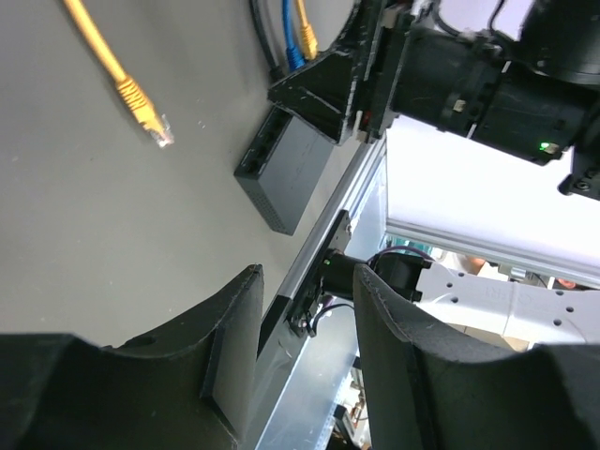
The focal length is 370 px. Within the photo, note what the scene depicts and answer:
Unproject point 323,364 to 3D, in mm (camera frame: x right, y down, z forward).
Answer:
(36, 262, 692)

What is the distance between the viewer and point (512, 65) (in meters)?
0.21

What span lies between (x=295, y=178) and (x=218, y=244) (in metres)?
0.10

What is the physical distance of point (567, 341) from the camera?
387 mm

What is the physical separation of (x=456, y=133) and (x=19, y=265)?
0.854 feet

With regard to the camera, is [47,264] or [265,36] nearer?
[47,264]

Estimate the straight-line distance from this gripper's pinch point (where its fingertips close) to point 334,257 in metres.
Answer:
0.39

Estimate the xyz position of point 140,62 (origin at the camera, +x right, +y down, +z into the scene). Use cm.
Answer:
(-9.3, -9.2, 20.4)

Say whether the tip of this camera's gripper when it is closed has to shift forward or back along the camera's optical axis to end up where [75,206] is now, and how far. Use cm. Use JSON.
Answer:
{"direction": "forward", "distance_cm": 4.2}

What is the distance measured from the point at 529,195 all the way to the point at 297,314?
1.620 ft

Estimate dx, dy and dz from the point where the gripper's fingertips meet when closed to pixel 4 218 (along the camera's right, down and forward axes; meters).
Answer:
(-0.136, -0.022, 0.013)

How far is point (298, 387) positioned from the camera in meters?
0.59

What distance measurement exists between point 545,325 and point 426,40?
0.34m

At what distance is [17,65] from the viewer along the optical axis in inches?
6.03

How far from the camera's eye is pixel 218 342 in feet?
0.27

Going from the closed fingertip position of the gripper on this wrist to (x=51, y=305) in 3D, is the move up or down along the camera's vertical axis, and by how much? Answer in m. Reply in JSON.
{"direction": "down", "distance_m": 0.023}

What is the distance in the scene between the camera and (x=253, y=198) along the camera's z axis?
33.5 centimetres

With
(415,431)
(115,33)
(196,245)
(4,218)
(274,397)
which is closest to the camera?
(415,431)

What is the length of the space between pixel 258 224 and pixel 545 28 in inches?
10.49

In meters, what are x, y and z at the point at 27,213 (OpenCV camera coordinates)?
(-0.131, -0.006, 0.171)

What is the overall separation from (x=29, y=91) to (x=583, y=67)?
26.2 cm

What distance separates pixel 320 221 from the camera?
1.722 feet

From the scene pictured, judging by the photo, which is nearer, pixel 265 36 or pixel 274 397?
pixel 265 36

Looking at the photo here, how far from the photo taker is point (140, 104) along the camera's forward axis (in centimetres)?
20.2

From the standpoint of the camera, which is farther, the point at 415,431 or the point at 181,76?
the point at 181,76

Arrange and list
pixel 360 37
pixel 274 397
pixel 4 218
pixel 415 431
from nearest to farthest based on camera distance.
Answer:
pixel 415 431 → pixel 4 218 → pixel 360 37 → pixel 274 397

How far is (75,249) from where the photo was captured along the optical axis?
7.75 inches
